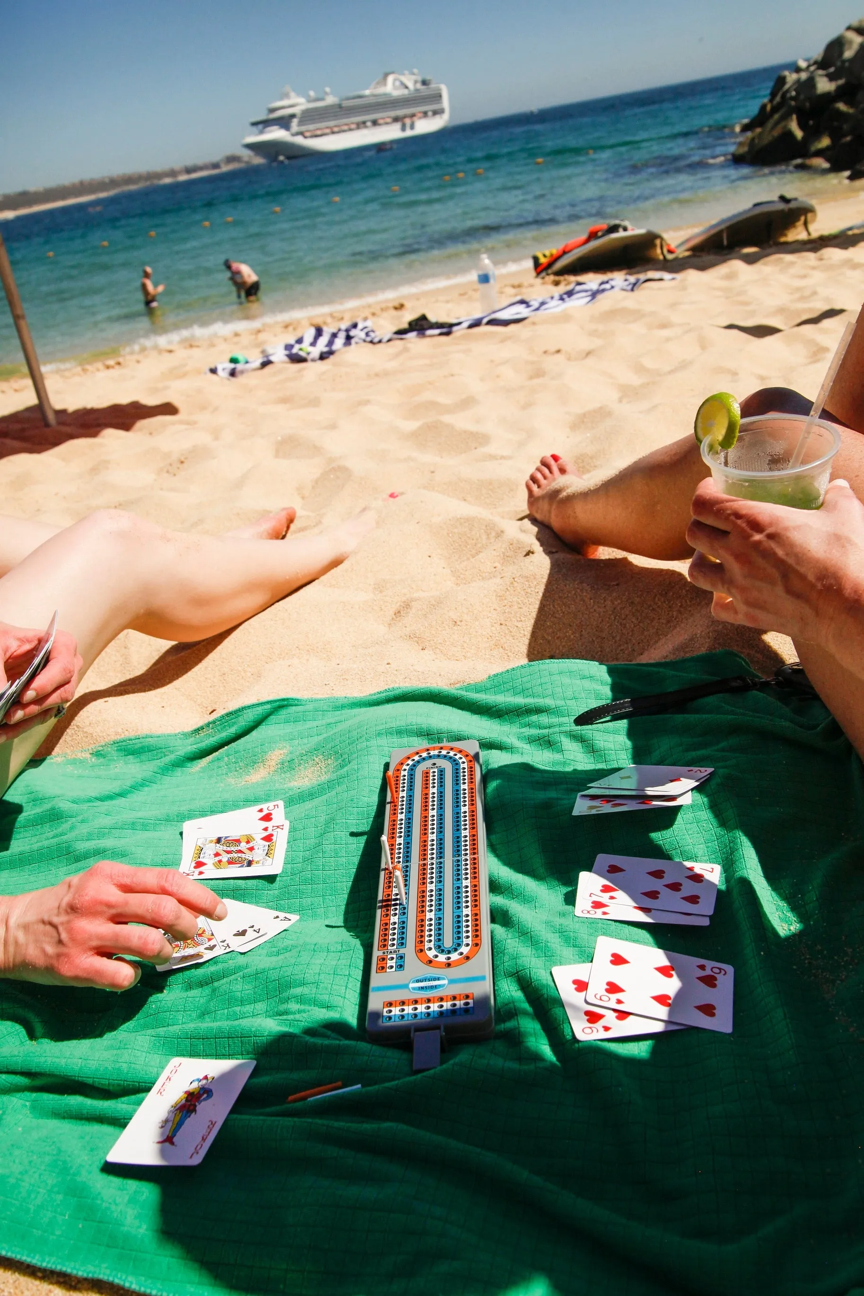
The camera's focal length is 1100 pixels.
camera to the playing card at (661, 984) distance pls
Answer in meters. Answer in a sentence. The playing card at (661, 984) is at a depth of 0.726 m.
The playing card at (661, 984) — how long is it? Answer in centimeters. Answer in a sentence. At its longest, the playing card at (661, 984) measures roughly 9.6 cm.
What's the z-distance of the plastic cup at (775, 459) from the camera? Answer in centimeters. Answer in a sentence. The plastic cup at (775, 459) appears at a camera distance of 78.8 cm.
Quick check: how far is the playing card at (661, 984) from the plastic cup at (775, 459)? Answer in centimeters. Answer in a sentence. The distance separating the playing card at (661, 984) and the plastic cup at (775, 459) is roughly 37.6 cm.
